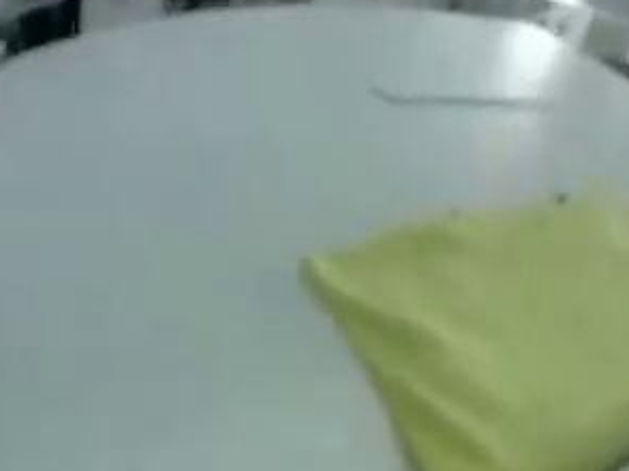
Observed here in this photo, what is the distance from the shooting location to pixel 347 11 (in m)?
0.958

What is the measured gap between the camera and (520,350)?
25.1 cm

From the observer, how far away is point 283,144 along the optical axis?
44.6 cm

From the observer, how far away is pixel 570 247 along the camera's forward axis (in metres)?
0.331

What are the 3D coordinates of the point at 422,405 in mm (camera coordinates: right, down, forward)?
(55, 89, 223)

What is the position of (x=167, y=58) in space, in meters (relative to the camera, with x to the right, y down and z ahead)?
(-0.252, -0.285, 0.671)

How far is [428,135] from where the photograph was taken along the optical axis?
47.8cm

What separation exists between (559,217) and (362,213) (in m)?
0.173

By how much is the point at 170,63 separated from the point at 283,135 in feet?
1.066

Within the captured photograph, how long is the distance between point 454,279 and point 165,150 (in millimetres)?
307

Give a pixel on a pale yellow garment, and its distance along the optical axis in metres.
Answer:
[538,358], 0.245 metres

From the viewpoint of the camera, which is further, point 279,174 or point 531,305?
point 279,174

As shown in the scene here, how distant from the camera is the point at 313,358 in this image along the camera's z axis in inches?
10.04

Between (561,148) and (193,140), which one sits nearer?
(193,140)

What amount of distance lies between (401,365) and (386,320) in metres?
0.030

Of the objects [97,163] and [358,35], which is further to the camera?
[358,35]

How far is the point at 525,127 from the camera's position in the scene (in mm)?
533

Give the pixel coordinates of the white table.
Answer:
(67, 326)

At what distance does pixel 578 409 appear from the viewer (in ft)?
0.704
